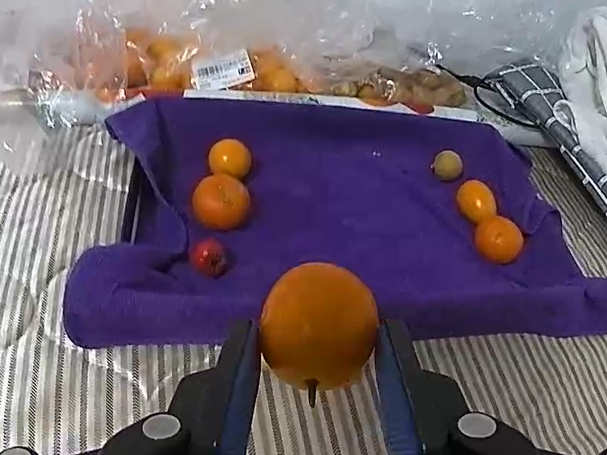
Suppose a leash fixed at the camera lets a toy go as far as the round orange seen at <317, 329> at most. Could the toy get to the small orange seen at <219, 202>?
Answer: no
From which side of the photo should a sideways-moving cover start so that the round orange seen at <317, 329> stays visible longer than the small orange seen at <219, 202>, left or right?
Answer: left
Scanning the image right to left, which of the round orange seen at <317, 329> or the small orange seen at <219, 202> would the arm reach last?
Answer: the small orange
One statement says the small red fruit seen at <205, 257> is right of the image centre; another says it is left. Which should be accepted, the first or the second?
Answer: the second
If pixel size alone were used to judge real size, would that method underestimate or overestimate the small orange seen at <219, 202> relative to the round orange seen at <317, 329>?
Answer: underestimate
